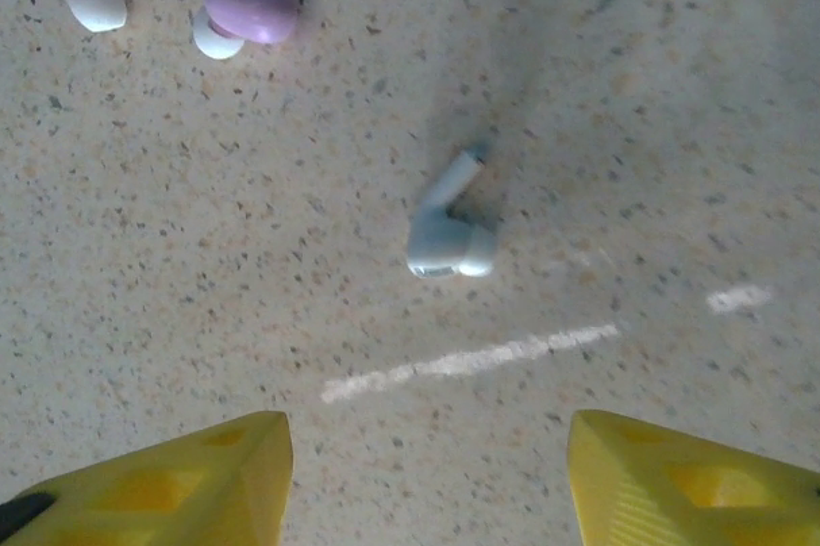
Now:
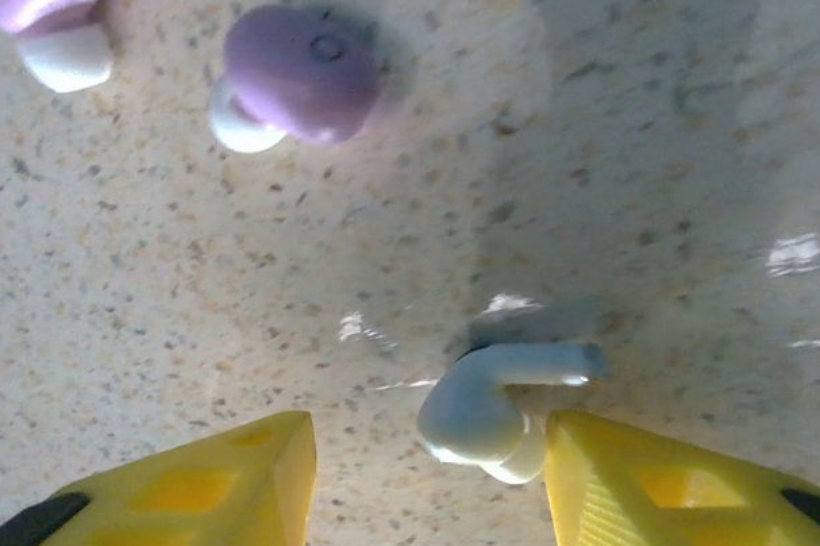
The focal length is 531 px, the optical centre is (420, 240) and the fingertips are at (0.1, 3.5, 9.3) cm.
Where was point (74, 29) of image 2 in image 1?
out of view
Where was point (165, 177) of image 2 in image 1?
[162, 95]
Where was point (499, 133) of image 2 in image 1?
[371, 33]
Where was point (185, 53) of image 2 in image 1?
[175, 4]
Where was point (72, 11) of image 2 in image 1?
out of view
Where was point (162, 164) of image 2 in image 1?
[159, 85]
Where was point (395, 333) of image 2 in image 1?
[323, 188]
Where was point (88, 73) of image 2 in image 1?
[112, 18]
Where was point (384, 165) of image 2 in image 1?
[305, 65]
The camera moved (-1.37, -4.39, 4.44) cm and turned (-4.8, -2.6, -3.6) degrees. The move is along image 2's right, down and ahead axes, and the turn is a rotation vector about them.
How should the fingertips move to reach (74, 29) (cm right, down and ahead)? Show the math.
Match in image 1: out of view, so can't triangulate
Depth by eye ≈ 8.0 cm
Right of the camera = (x − centre x) × depth / focal length = (74 − 420) × 8.0 / 531 = -5.2 cm
Down from the camera = (y − centre y) × depth / focal length = (29 − 240) × 8.0 / 531 = -3.2 cm
From the fingertips = (right, down, depth) − fingertips = (-5.2, -3.2, 8.0) − (0.1, 3.5, 9.3) = (-5.3, -6.7, -1.3) cm
Between the fingers? no
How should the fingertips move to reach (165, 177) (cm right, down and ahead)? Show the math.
Match in image 1: (162, 95)
Lens distortion: small
With the camera's turn undone = (162, 95) rotated by (4.8, 2.6, 3.6) degrees = (195, 34)
Parallax in y = 34 − 177 = -143 px
Pixels from centre = 34 − 240 = -206 px
Depth = (focal length × move down − pixels from centre × move ahead) / parallax = (531 × (-4.39) − (-206) × 4.44) / (-143) = (-2331.09 − (-914.64)) / (-143) = -1416.45 / (-143) = 9.9 cm
Right of the camera = (x − centre x) × depth / focal length = (165 − 420) × 9.9 / 531 = -4.8 cm
Down from the camera = (y − centre y) × depth / focal length = (177 − 240) × 9.9 / 531 = -1.2 cm
From the fingertips = (right, down, depth) − fingertips = (-4.8, -1.2, 9.9) − (0.1, 3.5, 9.3) = (-4.9, -4.7, 0.6) cm
Between the fingers? no
